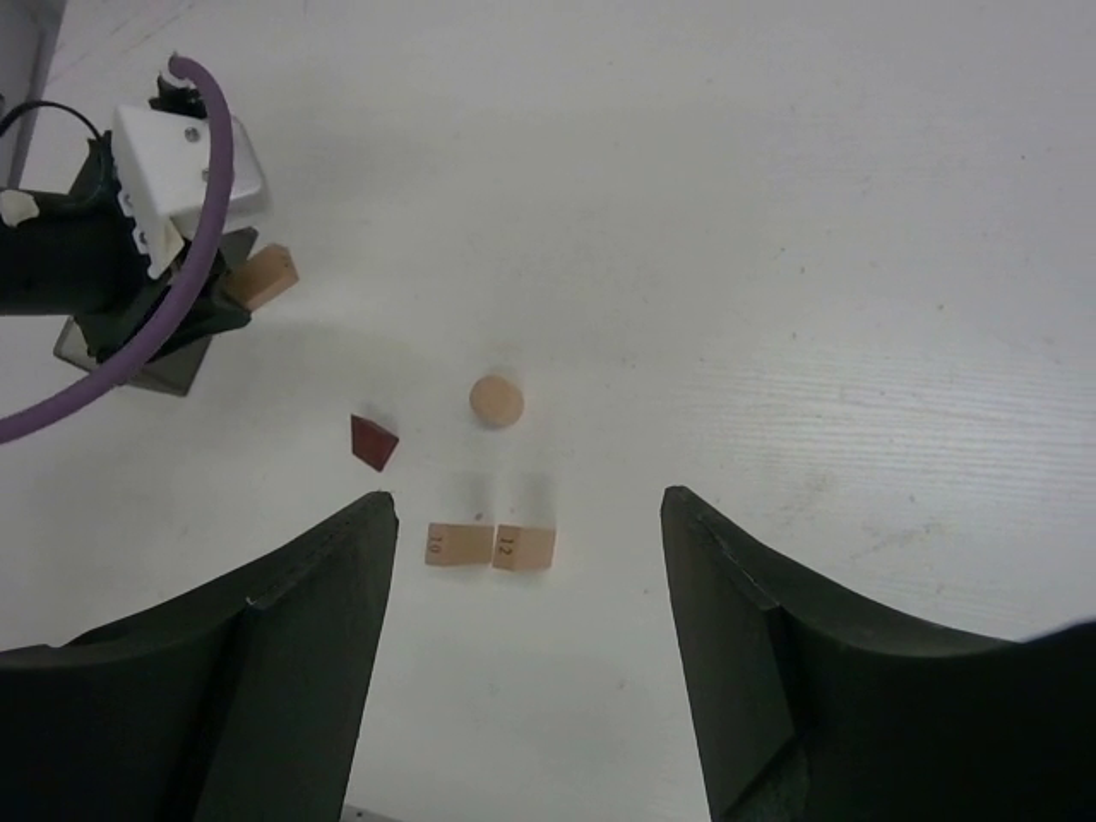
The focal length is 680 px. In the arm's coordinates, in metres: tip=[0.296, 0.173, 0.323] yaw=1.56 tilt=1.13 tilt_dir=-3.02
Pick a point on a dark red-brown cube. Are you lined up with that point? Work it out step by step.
Dark red-brown cube: pixel (374, 444)
Where the gripper would land if it went straight down: (673, 552)
Gap right in the image: about -0.204 m
Gap up in the image: about 0.079 m
Image right, in the arm's axes = (cos(yaw), sin(yaw)) = (cos(1.56), sin(1.56)) = (0.011, 1.000)
Image up, in the arm's axes = (-sin(yaw), cos(yaw)) = (-1.000, 0.011)
Move = gap right * image right + gap up * image up = -0.204 * (0.011, 1.000) + 0.079 * (-1.000, 0.011) = (-0.081, -0.203) m
Target = tip + move = (0.296, 0.173) + (-0.081, -0.203) = (0.215, -0.030) m
Distance to move = sqrt((-0.081)^2 + (-0.203)^2) = 0.219 m
Lined up (within 0.02 m)? 0.219 >= 0.02, so no
